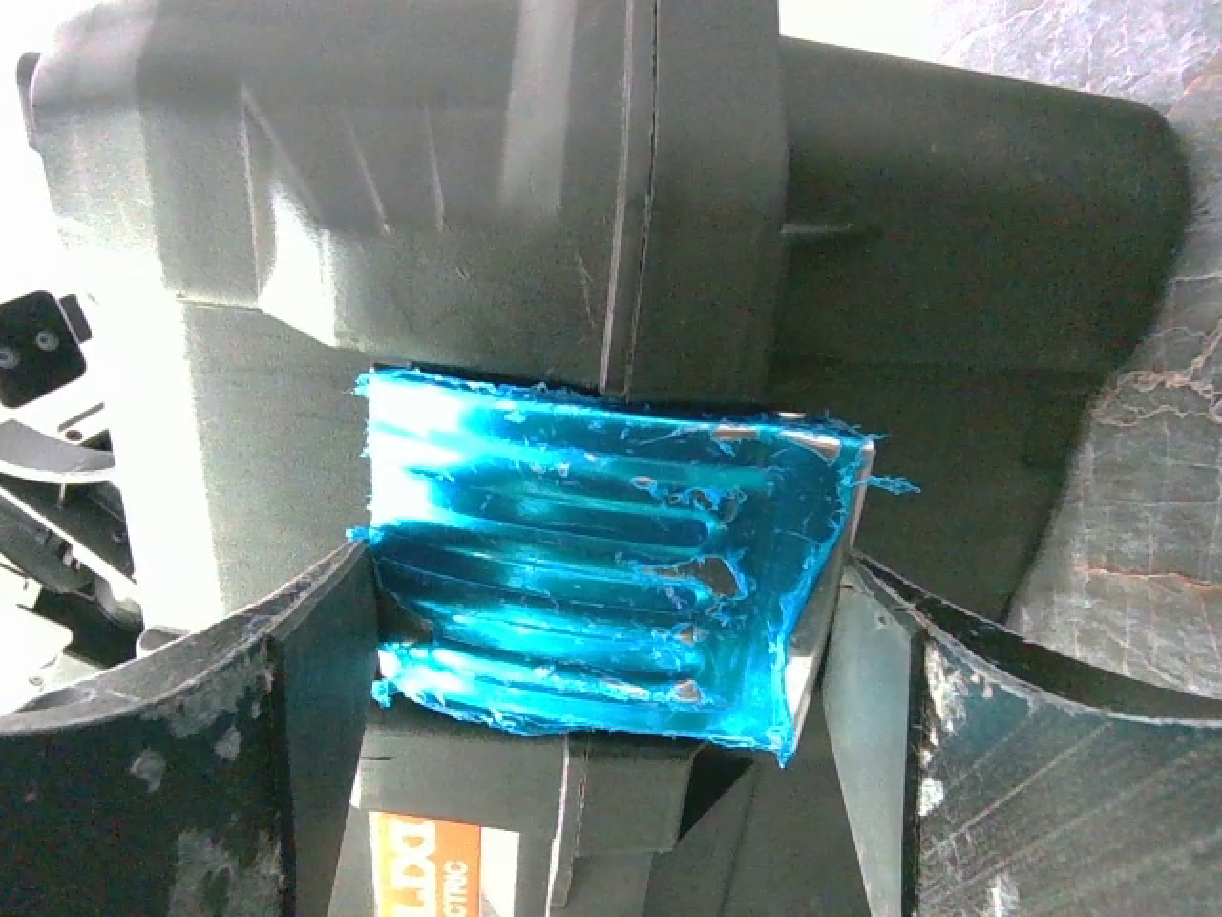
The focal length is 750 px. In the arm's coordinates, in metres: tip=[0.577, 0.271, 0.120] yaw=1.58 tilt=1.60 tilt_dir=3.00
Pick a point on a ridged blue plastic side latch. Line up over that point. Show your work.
Ridged blue plastic side latch: at (600, 564)
Where the gripper would land: (1078, 600)
Offset right in the image ~ 0.018 m (as if seen from straight overhead; perspective puts the point's pixel left of the landing spot)
Offset up in the image ~ -0.019 m (as if seen from straight overhead; perspective puts the point's pixel above the landing spot)
Image right, in the arm's axes = (cos(yaw), sin(yaw)) = (cos(1.58), sin(1.58)) = (-0.009, 1.000)
Image up, in the arm's axes = (-sin(yaw), cos(yaw)) = (-1.000, -0.009)
Move = offset right * image right + offset up * image up = 0.018 * (-0.009, 1.000) + (-0.019) * (-1.000, -0.009) = (0.019, 0.018) m
New position = tip + move = (0.577, 0.271) + (0.019, 0.018) = (0.596, 0.289) m
Length of the move = sqrt(0.019**2 + 0.018**2) = 0.026 m
Lined up already (within 0.02 m)? 0.026 >= 0.02, so no
